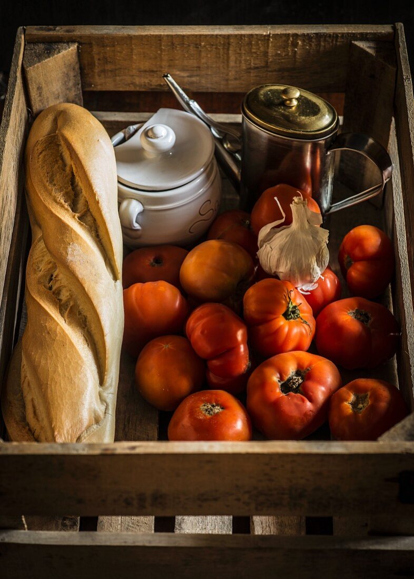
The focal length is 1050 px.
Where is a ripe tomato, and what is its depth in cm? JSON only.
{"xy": [292, 394], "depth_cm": 88.7}
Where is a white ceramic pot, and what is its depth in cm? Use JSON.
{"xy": [167, 180], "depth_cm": 99.7}
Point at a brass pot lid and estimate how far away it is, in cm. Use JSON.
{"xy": [289, 111], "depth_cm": 96.6}
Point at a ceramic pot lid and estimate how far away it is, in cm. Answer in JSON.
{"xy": [165, 152], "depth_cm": 101.4}
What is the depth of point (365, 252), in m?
0.985
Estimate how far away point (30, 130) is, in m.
1.014
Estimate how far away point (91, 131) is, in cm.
98.5
